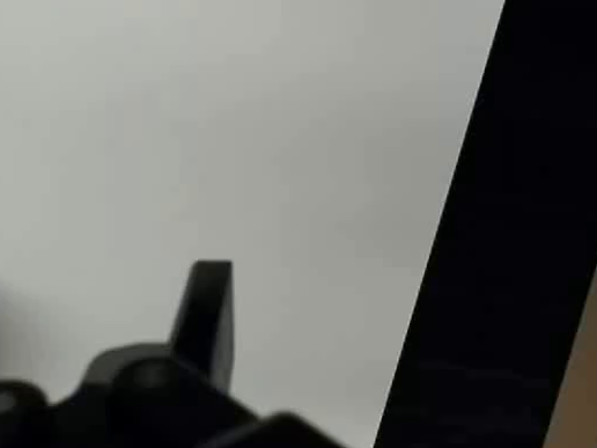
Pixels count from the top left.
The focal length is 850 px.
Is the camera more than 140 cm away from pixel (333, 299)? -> no
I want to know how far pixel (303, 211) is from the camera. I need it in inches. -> 21.7 in
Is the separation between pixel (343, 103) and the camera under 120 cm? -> yes
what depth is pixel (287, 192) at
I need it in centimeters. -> 54.6 cm
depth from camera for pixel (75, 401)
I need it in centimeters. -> 11.9 cm
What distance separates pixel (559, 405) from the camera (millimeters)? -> 1628 mm
